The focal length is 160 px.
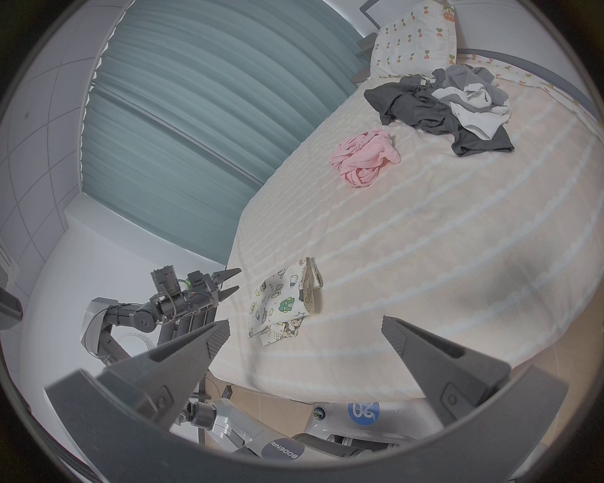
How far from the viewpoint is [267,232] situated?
2.772 ft

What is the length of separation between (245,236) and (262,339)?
83.3cm

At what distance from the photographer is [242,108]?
3.665ft

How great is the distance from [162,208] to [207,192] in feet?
2.383

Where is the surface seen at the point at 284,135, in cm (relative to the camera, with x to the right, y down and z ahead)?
(-15.7, -98.0, 133.0)

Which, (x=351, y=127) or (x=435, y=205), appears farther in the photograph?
(x=351, y=127)

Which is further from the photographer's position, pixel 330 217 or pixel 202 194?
pixel 202 194

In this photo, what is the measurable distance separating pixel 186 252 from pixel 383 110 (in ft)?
9.352

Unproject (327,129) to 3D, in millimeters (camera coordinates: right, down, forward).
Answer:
(165, -716, 903)

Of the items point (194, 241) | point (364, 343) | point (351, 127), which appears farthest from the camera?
point (194, 241)

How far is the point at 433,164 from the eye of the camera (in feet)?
0.933

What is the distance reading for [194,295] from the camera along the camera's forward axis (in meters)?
0.326

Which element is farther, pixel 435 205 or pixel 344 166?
pixel 344 166

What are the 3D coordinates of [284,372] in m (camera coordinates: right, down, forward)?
(-0.043, 0.340, 0.356)

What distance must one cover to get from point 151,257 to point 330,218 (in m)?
2.650

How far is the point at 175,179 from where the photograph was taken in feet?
4.816

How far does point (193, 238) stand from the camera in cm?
213.4

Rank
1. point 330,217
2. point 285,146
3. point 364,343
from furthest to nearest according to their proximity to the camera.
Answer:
point 285,146 → point 330,217 → point 364,343

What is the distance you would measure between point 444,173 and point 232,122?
1.604 meters

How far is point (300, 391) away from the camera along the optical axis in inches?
11.90

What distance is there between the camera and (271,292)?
49.1cm

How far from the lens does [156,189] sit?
1497 millimetres

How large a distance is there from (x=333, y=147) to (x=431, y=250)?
0.665 m
